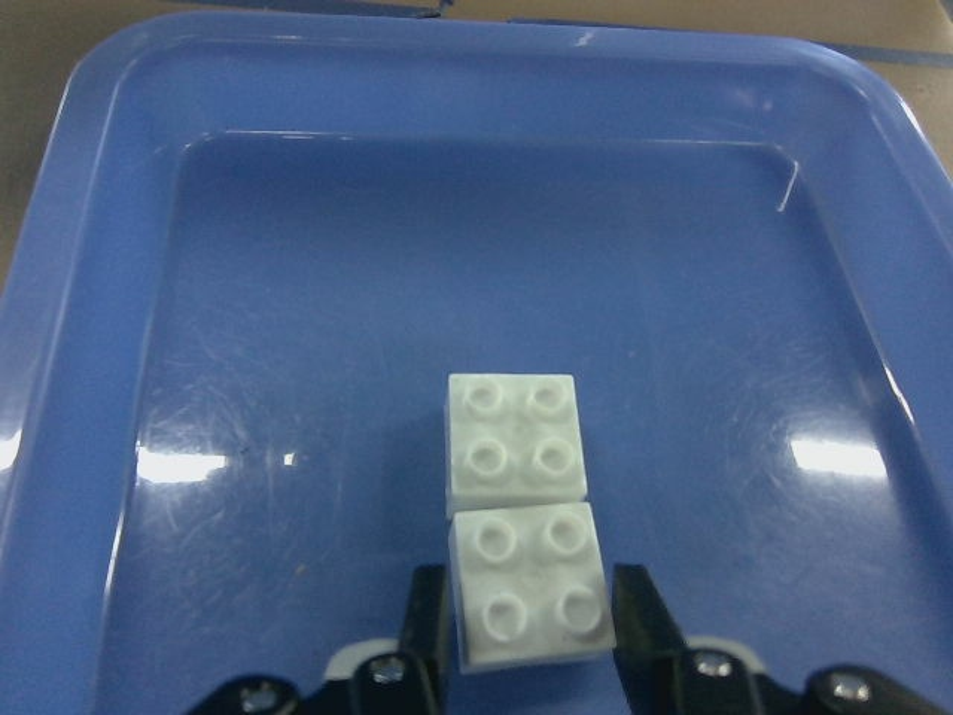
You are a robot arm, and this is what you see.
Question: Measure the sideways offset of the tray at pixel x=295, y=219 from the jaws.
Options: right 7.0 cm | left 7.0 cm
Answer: left 7.0 cm

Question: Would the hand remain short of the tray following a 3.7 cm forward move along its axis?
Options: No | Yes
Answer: Yes

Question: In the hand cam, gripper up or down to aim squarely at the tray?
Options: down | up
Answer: up

